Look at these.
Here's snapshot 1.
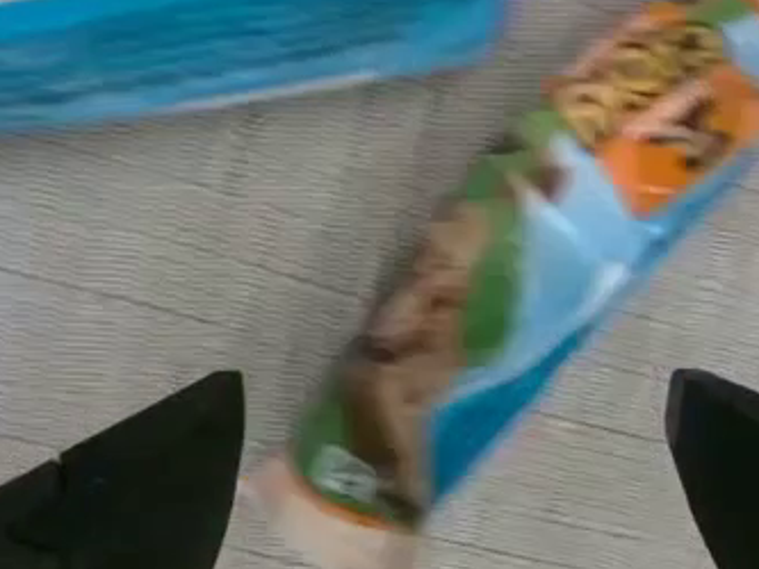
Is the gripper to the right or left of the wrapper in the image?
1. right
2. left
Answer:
2.
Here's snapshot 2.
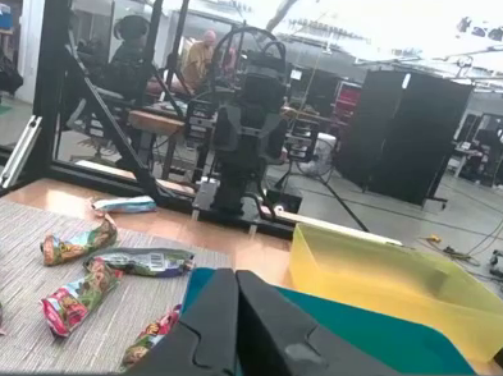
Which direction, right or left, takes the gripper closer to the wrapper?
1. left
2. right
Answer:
1.
